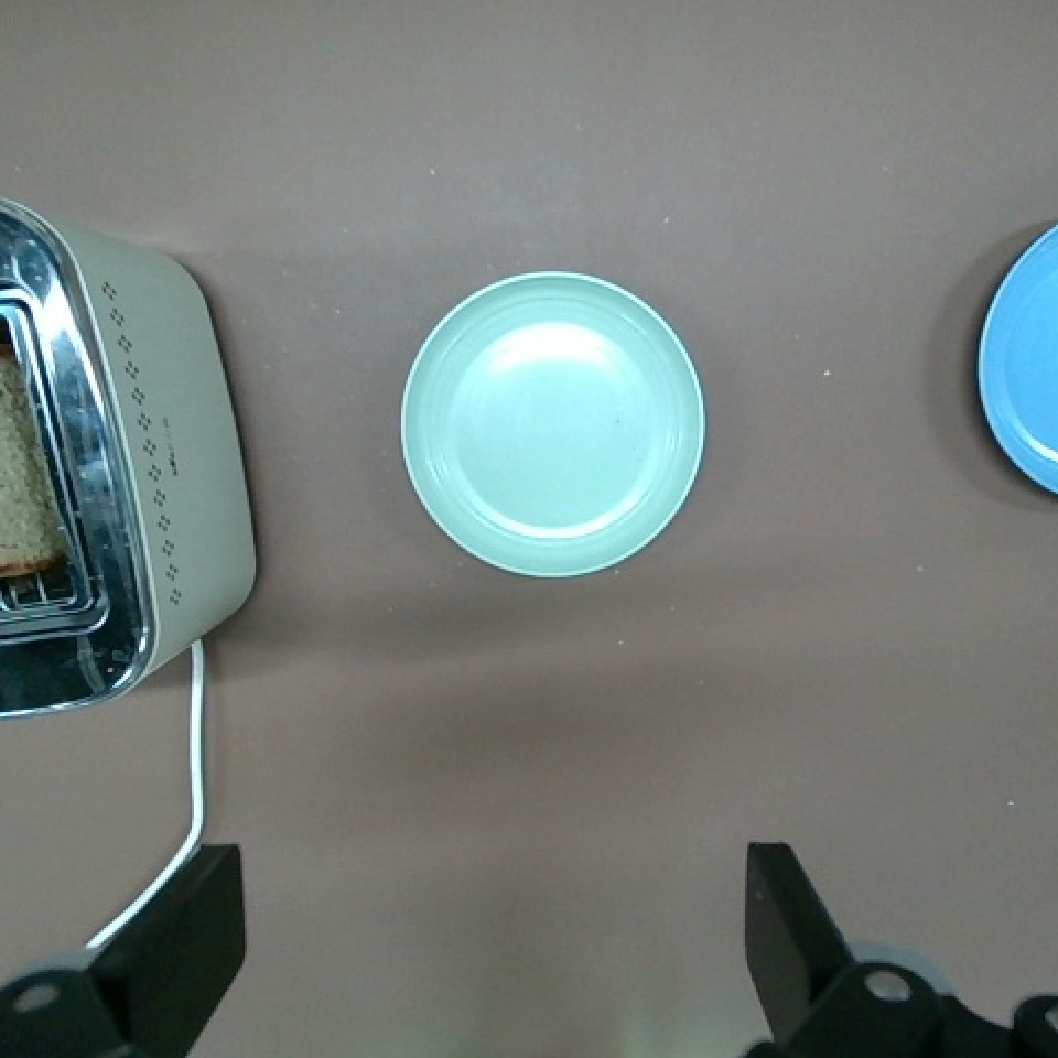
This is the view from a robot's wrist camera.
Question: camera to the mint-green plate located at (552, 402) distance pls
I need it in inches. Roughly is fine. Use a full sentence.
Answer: The depth of the mint-green plate located at (552, 402) is 23 inches.

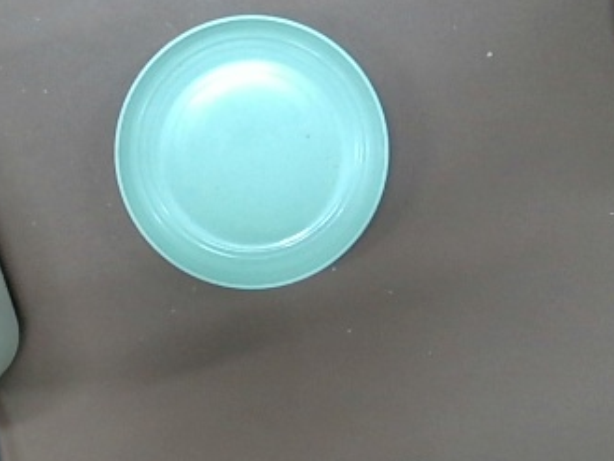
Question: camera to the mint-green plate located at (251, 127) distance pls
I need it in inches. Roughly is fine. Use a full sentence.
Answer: The depth of the mint-green plate located at (251, 127) is 21 inches.

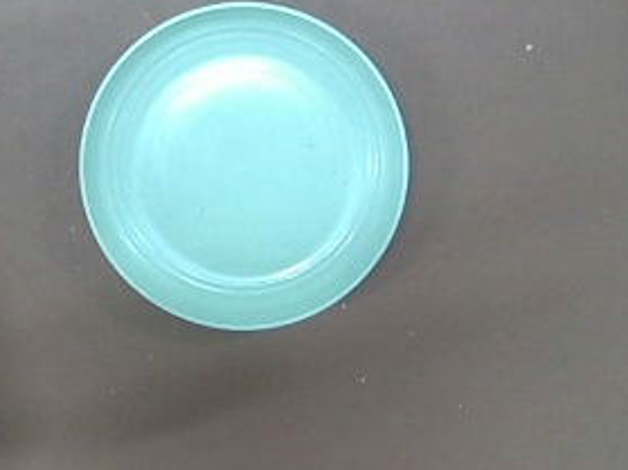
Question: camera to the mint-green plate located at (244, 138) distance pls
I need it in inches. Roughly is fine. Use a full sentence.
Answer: The depth of the mint-green plate located at (244, 138) is 21 inches.

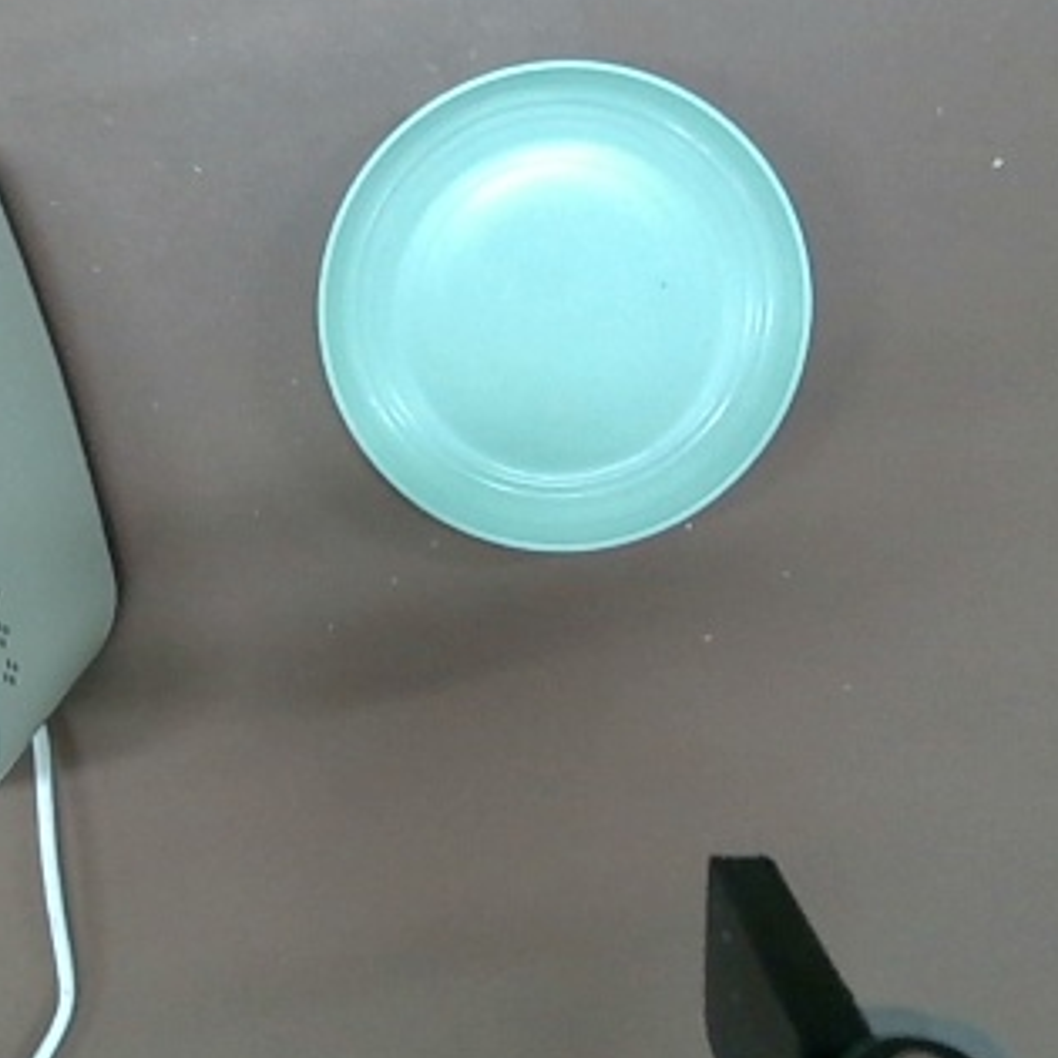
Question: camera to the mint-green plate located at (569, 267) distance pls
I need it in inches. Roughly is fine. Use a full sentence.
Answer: The depth of the mint-green plate located at (569, 267) is 21 inches.

